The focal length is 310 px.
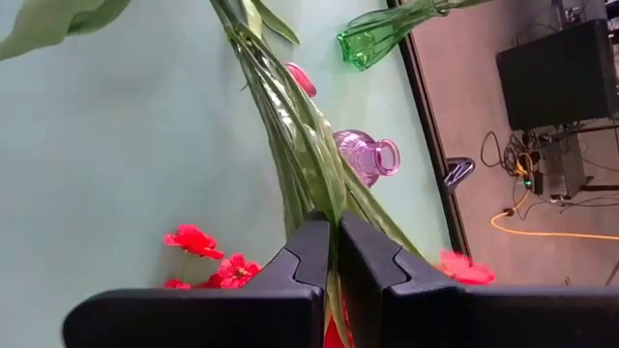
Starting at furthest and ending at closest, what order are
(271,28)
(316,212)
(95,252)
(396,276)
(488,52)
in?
(488,52)
(271,28)
(95,252)
(316,212)
(396,276)

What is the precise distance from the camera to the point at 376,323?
0.212ft

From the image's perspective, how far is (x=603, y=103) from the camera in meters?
2.036

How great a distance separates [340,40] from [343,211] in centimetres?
35.5

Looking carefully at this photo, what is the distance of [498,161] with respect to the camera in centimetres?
239.5

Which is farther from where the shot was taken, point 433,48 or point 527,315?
point 433,48

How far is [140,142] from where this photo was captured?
275mm

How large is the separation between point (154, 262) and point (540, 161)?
3360 millimetres

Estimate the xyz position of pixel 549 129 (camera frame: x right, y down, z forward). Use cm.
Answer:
(219.8, -39.7, 284.1)

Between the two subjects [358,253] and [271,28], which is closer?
[358,253]

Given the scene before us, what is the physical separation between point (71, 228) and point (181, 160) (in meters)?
0.099

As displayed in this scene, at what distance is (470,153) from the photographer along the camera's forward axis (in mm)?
2192

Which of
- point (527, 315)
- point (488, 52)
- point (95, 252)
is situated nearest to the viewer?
point (527, 315)

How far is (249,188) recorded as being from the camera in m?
0.327

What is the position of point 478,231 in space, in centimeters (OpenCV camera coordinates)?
(117.5, 40.9, 217.1)

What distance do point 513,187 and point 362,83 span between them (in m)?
2.600

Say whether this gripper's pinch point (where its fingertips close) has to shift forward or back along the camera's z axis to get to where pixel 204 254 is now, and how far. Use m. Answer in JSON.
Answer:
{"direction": "forward", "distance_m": 0.182}

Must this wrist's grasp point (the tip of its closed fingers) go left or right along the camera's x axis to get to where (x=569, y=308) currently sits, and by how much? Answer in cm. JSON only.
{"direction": "right", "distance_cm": 1.8}

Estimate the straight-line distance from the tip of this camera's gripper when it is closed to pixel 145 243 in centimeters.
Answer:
22.7

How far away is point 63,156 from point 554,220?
11.928ft

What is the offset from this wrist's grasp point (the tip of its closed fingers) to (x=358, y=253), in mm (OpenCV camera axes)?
(1, 1, -34)

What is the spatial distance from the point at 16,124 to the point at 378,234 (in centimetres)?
28.2

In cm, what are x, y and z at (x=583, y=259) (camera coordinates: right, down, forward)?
(279.9, 88.7, 317.3)

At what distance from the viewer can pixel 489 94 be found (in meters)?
2.381

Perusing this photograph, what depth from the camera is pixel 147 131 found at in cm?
27.8

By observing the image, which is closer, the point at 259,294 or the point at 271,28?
the point at 259,294

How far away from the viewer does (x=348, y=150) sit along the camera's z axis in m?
0.274
